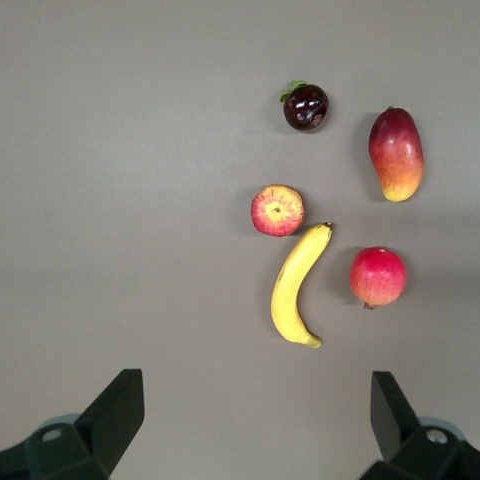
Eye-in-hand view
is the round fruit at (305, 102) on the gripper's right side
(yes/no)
yes
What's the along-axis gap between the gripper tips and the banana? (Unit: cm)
40 centimetres
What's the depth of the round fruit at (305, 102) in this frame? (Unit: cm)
50 centimetres
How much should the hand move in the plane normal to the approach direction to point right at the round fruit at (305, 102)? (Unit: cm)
right: 4 centimetres, up: 22 centimetres
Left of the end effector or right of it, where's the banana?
right
